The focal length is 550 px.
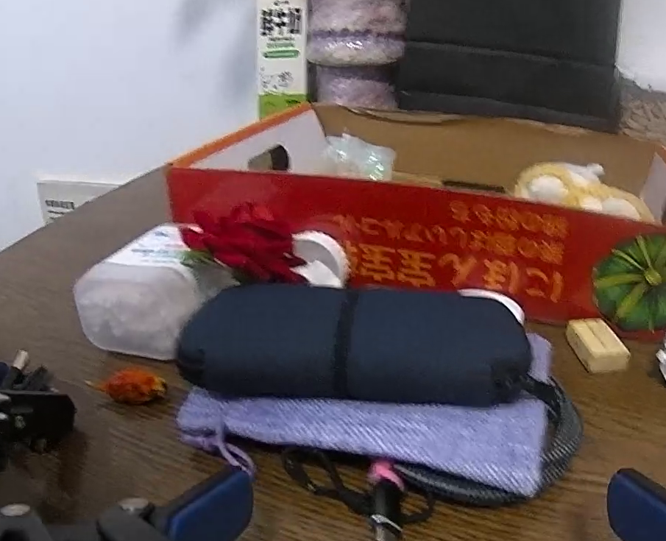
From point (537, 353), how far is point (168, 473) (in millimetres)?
162

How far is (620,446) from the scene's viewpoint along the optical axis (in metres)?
0.20

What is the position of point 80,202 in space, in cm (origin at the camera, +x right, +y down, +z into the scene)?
(-59.5, -17.1, 118.4)

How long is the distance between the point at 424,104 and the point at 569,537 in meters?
0.57

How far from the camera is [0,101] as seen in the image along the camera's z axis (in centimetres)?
121.7

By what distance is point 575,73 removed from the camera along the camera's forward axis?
0.54 meters

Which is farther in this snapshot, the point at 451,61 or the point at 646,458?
the point at 451,61

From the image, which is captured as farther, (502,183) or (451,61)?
(451,61)

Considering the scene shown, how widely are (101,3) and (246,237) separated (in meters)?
0.98

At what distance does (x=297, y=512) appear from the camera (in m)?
0.18

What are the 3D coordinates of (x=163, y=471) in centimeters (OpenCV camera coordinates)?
(-7.0, 7.7, 20.1)

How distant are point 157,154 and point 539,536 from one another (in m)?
1.01

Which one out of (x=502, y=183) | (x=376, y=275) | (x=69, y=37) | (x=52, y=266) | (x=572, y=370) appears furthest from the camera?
(x=69, y=37)

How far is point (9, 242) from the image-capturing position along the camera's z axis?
4.707 feet

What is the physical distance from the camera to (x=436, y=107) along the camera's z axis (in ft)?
2.09

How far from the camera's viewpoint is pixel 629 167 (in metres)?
0.42

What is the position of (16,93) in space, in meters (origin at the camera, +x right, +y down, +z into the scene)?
(-0.814, -0.463, 1.171)

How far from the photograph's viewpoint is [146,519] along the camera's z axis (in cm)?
8.9

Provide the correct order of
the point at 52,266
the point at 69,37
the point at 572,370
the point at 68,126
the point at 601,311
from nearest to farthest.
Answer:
1. the point at 572,370
2. the point at 601,311
3. the point at 52,266
4. the point at 69,37
5. the point at 68,126

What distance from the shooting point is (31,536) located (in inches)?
2.78

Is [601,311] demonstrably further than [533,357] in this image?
Yes

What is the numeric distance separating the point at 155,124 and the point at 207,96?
0.14 m

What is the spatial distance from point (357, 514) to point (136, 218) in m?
0.36
